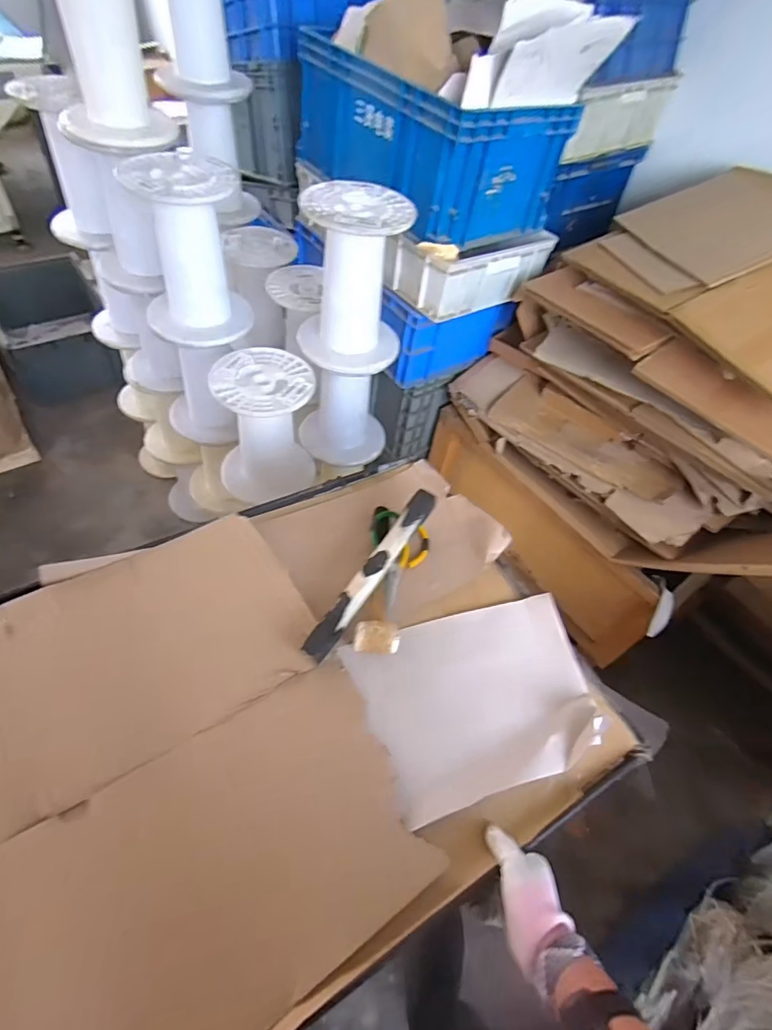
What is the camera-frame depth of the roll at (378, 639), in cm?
70.5
